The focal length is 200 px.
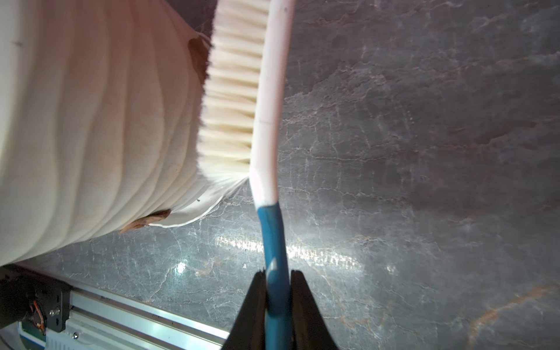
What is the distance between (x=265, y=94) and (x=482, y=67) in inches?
8.05

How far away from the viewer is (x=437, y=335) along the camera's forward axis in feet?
0.571

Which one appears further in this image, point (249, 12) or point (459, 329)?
point (459, 329)

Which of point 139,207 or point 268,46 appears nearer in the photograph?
point 268,46

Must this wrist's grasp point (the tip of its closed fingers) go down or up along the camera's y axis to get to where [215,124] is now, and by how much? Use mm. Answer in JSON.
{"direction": "up", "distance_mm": 69}

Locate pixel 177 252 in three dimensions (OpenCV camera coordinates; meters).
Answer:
(-0.129, 0.097, 0.256)

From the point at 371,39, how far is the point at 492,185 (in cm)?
15.8

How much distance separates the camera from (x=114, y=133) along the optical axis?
3.77 inches

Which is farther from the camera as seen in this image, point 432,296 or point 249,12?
point 432,296

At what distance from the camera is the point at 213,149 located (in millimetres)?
83

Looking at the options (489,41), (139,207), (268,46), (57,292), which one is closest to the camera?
(268,46)

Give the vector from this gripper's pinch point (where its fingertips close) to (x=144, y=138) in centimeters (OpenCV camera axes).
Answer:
(-7.5, -6.8, 1.5)

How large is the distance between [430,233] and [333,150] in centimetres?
11.0

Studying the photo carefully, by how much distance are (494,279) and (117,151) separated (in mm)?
285

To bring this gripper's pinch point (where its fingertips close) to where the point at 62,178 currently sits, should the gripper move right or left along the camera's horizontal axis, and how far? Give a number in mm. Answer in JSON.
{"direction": "left", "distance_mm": 93}

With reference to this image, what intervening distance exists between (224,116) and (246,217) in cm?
16.0

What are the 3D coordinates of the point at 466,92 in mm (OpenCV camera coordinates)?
(162, -64, 167)

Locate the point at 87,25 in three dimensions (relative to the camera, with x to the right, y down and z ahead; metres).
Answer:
(-0.076, -0.055, 0.078)

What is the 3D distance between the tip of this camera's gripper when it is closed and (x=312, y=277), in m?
0.127

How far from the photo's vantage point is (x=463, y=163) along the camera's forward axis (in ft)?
0.550

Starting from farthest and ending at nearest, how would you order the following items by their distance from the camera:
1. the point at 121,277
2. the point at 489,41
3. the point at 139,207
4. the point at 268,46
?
the point at 121,277
the point at 489,41
the point at 139,207
the point at 268,46

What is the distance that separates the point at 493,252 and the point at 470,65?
0.484ft

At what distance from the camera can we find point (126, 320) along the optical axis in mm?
282

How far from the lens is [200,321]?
0.247m

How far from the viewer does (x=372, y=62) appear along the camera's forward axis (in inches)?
7.38

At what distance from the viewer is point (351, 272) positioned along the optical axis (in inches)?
7.66

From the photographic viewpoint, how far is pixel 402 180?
0.181 metres
